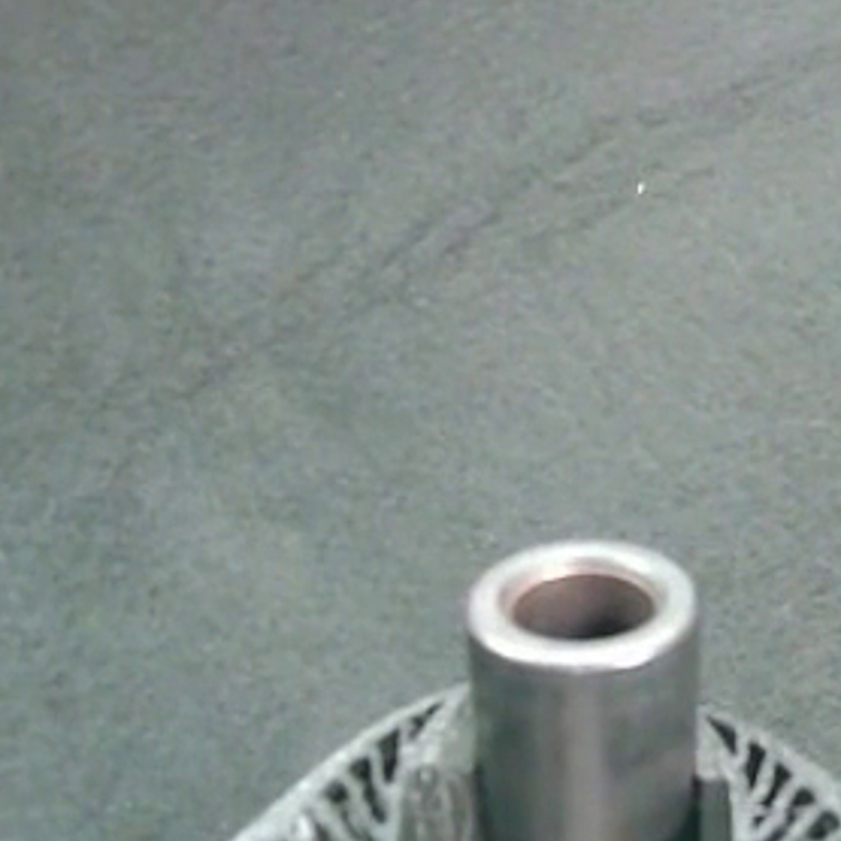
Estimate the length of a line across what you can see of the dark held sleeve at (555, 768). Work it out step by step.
Physical size ≈ 1.8 cm
Edges: (476, 768), (697, 768)
Apparent size = 697 - 476 = 221 px
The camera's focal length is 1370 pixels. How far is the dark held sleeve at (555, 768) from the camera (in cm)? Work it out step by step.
Distance = focal length × physical size / apparent size = 1370 × 1.8 / 221 = 11.2 cm
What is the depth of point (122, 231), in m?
0.239
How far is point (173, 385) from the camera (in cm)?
22.3
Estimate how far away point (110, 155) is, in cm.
24.9
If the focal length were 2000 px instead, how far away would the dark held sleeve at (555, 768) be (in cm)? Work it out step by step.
Distance = focal length × physical size / apparent size = 2000 × 1.8 / 221 = 16.3 cm
